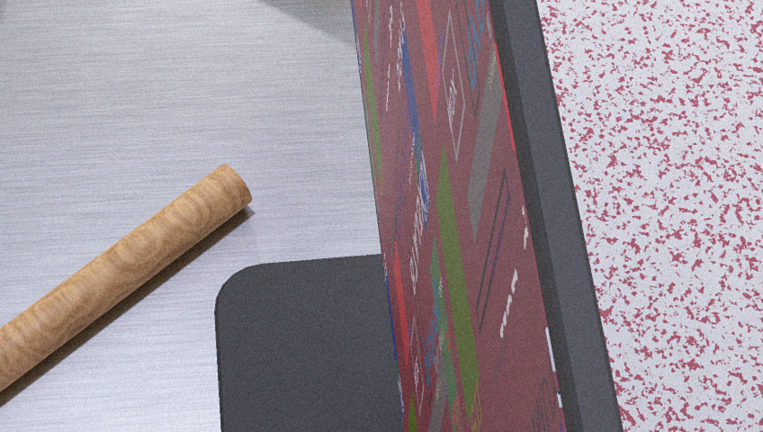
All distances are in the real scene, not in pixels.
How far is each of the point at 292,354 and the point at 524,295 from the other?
16.97 inches

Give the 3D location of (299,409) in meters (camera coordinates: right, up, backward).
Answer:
(-0.040, -0.094, -0.682)

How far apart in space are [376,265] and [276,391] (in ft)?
0.28

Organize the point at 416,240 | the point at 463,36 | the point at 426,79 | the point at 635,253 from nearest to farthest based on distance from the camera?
the point at 463,36, the point at 426,79, the point at 416,240, the point at 635,253

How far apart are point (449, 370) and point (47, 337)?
0.33m

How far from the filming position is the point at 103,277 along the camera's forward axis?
2.287 feet

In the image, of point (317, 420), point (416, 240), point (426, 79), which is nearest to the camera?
point (426, 79)

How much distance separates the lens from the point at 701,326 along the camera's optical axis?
722 millimetres

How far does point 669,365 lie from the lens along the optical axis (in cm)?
71.1

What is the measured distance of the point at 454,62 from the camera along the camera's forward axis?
0.35 m

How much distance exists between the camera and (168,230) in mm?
711

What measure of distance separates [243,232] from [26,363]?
131 millimetres

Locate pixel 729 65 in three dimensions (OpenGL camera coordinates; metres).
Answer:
(0.199, 0.086, -0.804)

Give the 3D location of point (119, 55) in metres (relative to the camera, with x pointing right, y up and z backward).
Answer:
(-0.148, 0.091, -0.793)

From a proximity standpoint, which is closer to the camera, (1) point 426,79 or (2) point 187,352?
(1) point 426,79

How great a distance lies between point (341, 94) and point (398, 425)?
20.1 centimetres

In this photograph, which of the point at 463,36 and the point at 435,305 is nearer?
the point at 463,36

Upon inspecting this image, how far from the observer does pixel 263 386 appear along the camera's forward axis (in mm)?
687

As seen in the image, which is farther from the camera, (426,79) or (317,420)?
(317,420)

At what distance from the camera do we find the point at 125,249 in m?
0.70

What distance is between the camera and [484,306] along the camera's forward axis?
0.33m

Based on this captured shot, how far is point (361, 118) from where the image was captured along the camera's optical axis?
777mm

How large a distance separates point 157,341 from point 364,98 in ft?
0.54
